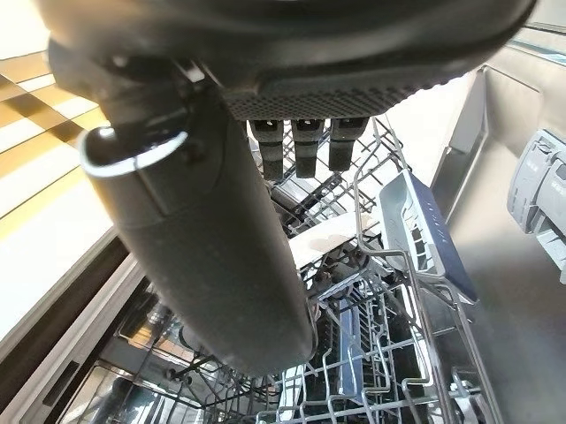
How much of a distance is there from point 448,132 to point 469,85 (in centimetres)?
7.3

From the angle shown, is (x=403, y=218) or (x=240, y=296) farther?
(x=403, y=218)

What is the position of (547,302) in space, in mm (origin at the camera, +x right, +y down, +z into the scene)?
(268, 84, 269)

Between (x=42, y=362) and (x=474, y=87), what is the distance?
614 mm

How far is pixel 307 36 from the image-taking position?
4.5 cm

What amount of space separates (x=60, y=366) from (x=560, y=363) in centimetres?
43.4

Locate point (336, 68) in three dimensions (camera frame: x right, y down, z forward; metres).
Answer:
(0.010, -0.029, 0.052)

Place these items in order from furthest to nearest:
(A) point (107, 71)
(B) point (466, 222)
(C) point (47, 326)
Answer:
(B) point (466, 222) > (C) point (47, 326) > (A) point (107, 71)

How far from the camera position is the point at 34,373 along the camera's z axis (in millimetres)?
196

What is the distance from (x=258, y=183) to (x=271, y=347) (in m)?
0.053

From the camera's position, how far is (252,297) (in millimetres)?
69

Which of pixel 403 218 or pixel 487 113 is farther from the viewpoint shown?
pixel 487 113

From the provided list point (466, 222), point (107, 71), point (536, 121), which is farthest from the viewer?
point (466, 222)

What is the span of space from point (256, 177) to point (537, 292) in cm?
36.3

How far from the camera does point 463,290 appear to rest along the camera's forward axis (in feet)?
0.687

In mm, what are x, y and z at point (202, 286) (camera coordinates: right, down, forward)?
(-19, 16, 63)

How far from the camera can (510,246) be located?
13.16 inches

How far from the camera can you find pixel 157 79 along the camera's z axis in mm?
50

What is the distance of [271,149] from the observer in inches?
5.57

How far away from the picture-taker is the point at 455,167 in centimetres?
46.5

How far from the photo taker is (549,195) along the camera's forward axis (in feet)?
0.778

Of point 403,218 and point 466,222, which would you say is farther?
point 466,222

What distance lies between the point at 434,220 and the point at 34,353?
1.184 feet
